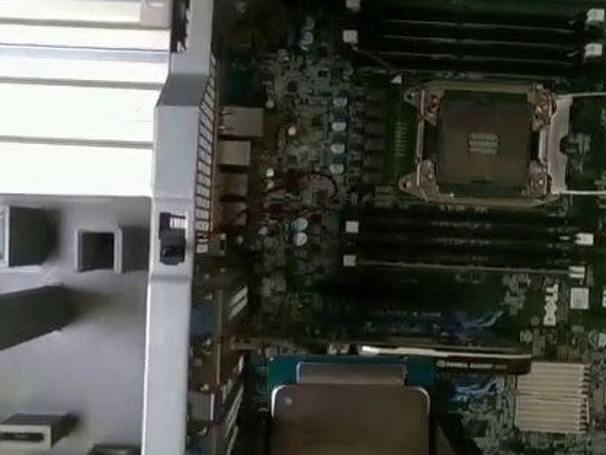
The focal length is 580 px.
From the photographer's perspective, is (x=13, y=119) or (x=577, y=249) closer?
(x=577, y=249)

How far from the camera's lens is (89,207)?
0.386m

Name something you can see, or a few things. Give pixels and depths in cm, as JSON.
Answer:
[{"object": "cpu", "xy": [346, 448], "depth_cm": 15.3}]

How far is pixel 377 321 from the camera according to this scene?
0.366 meters

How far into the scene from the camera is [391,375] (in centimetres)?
15.7

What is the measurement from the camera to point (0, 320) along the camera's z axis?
1.003 feet

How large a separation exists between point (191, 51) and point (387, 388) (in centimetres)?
15.5

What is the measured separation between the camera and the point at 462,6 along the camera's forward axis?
368 millimetres

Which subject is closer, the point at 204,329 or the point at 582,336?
the point at 204,329

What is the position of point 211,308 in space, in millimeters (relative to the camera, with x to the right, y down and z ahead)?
(-41, 37, 257)

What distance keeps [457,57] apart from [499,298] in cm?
15.6

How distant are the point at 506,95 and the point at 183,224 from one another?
243 mm

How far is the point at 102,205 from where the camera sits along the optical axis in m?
0.386

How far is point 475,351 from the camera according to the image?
29.4 centimetres

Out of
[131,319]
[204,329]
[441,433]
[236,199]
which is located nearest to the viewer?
[441,433]

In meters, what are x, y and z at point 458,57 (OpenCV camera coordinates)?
(0.098, -0.107, 0.368)

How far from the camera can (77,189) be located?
39.2cm

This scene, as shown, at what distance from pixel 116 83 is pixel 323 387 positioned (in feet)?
1.005
